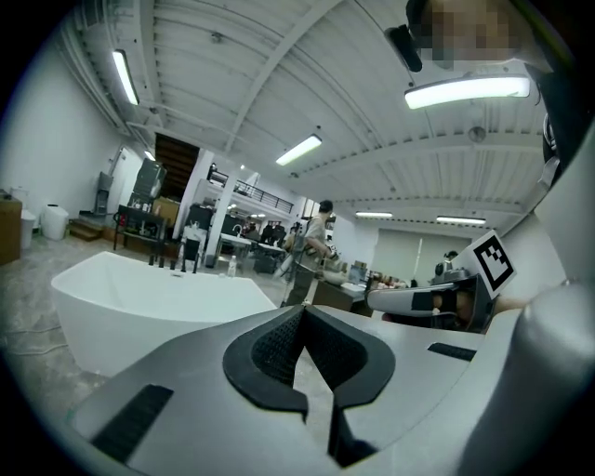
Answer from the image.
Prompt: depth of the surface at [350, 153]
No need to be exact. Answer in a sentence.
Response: Seen from the camera, the surface at [350, 153] lies at a depth of 2.3 m.

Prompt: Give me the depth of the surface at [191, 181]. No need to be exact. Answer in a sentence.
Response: From the look of it, the surface at [191, 181] is 2.8 m from the camera.

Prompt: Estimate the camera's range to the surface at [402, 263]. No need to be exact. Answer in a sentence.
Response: Measured from the camera, the surface at [402, 263] is 4.5 m away.

